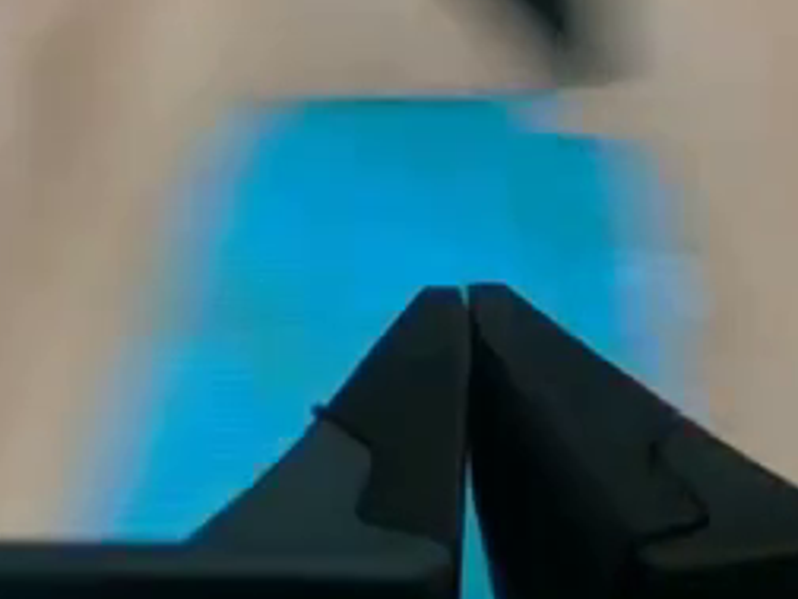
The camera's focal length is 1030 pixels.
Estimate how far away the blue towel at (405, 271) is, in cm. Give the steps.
Actual size ≈ 13.3 cm
Endpoints: (136, 349), (662, 197)
Size in the image = √((662 - 136)² + (349 - 197)²) = 548 px
Distance = focal length · actual size / size in the image = 1030 · 13.3 / 548 = 25.0 cm
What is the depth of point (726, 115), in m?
0.279
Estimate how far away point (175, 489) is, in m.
0.204
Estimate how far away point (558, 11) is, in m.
0.204
